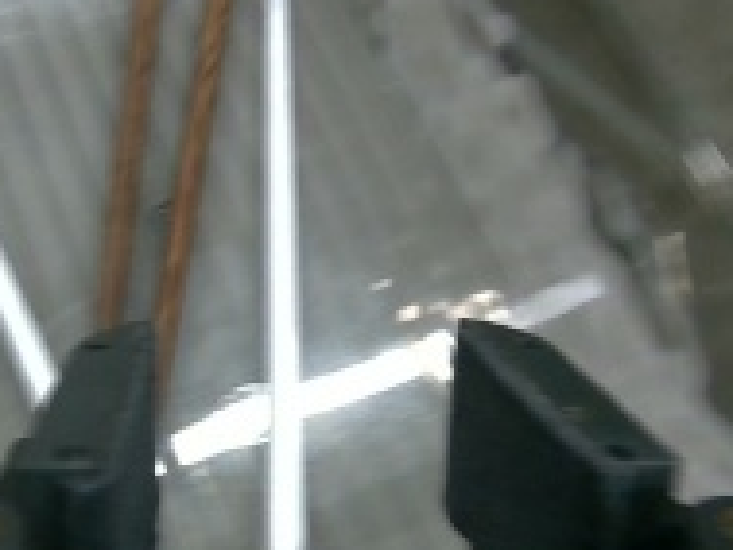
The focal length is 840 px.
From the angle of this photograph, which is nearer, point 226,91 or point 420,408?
point 420,408

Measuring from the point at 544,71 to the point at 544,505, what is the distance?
0.194 m

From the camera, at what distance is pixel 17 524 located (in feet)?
0.210

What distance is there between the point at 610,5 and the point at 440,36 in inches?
2.22

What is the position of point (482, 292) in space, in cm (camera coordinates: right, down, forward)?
(2.8, 0.5, 22.0)

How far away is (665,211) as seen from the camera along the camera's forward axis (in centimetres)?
24.5

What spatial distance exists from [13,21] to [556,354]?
18.9cm

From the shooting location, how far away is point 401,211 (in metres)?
0.224

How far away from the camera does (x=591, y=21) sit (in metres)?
0.268

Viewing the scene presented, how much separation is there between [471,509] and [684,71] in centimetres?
20.8

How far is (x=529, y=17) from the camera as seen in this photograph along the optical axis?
263 millimetres

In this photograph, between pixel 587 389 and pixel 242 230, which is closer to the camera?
pixel 587 389

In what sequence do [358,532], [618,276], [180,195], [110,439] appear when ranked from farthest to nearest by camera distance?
1. [618,276]
2. [180,195]
3. [358,532]
4. [110,439]

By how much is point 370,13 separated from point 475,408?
0.588ft

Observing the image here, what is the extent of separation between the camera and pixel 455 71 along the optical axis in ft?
0.816

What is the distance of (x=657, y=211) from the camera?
24.4 cm

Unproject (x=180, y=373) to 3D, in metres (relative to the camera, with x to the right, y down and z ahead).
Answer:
(-0.044, 0.023, 0.192)

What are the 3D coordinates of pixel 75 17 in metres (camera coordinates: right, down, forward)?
(-0.080, -0.071, 0.226)

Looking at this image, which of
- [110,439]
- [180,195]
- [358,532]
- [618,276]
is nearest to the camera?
[110,439]

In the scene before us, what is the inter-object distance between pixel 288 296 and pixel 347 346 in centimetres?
1.9

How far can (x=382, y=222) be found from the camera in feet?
0.728

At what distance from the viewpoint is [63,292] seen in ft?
0.632

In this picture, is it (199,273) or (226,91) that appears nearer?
(199,273)
